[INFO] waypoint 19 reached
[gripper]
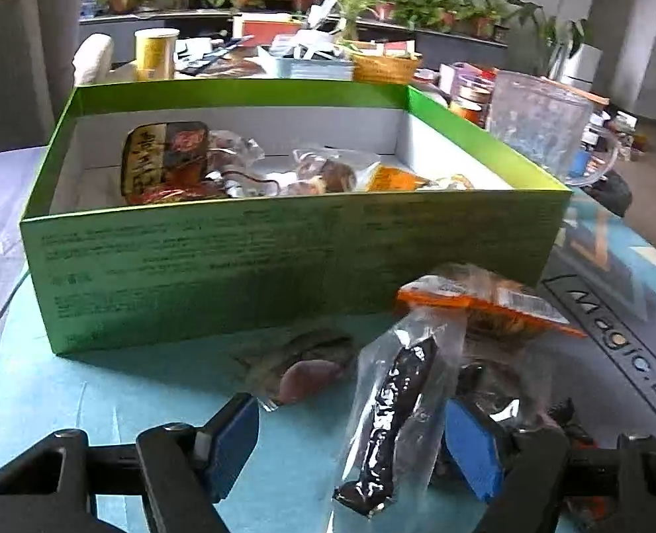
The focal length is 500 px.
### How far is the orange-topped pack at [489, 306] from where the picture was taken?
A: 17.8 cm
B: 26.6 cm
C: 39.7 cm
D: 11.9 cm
A

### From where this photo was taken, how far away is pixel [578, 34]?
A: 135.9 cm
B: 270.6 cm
B

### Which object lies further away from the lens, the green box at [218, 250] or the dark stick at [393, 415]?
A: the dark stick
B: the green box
B

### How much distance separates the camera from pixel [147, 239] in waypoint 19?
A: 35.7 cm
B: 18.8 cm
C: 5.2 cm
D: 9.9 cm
B

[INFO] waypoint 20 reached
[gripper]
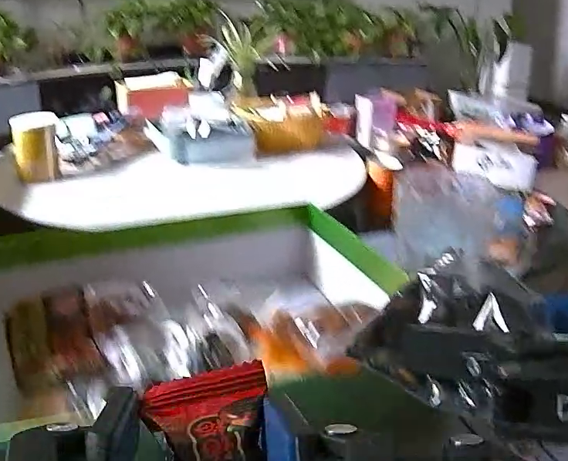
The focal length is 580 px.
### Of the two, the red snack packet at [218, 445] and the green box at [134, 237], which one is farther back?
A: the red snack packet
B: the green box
B

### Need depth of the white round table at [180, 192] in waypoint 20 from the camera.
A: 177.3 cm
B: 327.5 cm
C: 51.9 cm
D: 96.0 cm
D

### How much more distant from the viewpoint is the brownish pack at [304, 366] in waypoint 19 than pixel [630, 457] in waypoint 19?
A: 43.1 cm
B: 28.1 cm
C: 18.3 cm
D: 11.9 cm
D

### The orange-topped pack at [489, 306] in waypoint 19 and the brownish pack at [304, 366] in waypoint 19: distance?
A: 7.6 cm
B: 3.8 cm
A

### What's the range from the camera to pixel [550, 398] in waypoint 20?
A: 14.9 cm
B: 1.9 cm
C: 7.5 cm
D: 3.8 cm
A

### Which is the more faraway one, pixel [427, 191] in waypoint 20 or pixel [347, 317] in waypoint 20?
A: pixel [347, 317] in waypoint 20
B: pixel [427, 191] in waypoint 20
B

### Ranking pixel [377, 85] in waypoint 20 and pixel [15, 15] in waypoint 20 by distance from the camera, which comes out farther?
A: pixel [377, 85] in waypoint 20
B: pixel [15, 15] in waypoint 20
A

